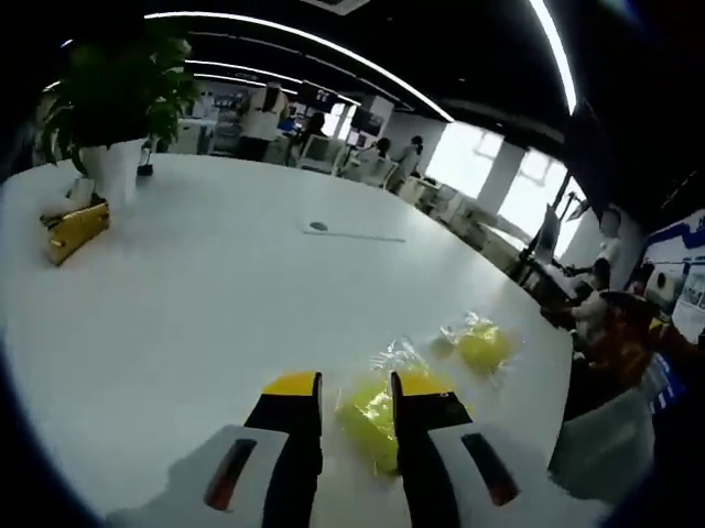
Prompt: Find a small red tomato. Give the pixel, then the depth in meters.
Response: This image doesn't seem to have a small red tomato in it.

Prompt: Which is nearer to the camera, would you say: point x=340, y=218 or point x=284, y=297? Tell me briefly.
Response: The closer one is point x=284, y=297.

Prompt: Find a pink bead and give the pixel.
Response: I can't spot any pink bead.

